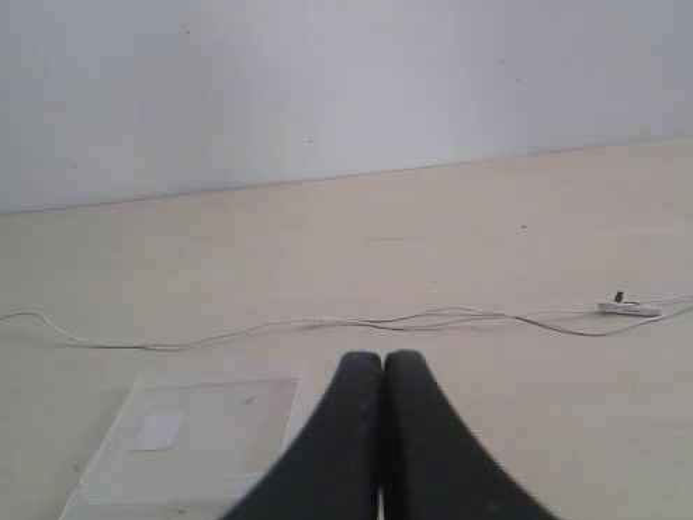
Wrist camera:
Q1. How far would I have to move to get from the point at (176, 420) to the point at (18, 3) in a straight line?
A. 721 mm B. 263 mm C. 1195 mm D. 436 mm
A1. D

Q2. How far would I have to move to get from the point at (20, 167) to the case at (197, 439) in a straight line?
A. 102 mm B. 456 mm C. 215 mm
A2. B

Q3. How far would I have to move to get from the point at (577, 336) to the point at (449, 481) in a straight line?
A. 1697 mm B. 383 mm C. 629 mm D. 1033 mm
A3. B

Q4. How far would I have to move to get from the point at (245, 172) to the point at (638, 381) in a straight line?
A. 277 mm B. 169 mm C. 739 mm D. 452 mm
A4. D

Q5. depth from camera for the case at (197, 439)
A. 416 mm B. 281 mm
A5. A

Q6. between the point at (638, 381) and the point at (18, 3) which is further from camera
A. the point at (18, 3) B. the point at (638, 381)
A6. A

